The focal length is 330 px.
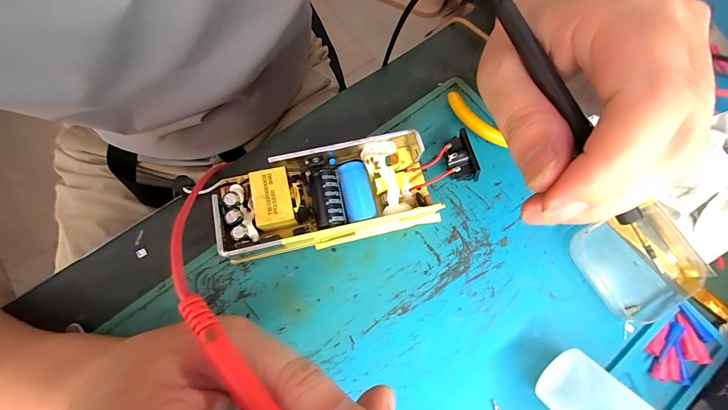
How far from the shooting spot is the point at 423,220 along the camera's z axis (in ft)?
0.64

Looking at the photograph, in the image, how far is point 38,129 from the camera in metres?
1.13

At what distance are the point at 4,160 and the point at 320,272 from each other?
1.44 m

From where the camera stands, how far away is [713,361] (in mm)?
195

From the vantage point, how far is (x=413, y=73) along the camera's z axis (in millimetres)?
256

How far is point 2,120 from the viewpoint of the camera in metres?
1.10

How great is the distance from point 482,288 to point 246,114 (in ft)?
1.08

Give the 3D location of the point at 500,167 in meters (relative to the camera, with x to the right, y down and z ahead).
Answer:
(0.096, -0.027, 0.230)

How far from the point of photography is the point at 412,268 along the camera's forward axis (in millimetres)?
209

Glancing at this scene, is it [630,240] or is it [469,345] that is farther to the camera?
[630,240]

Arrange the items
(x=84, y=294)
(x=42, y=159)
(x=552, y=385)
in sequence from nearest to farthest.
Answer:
(x=552, y=385)
(x=84, y=294)
(x=42, y=159)

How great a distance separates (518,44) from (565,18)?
18mm

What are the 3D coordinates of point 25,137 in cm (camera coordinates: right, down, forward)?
(-116.5, -23.3, 112.1)

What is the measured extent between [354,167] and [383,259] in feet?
0.20

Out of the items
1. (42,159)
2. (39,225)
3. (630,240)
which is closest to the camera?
(630,240)

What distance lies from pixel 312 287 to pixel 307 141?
0.333 ft

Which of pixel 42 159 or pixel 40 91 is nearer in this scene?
pixel 40 91

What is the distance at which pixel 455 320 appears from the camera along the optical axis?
0.660ft

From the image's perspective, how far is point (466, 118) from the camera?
0.756 ft

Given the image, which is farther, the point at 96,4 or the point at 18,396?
the point at 96,4

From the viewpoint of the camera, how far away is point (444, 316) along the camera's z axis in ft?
0.66

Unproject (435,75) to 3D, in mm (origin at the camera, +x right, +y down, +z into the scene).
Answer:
(56, -101, 254)

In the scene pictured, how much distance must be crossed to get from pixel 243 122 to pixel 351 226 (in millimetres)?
278
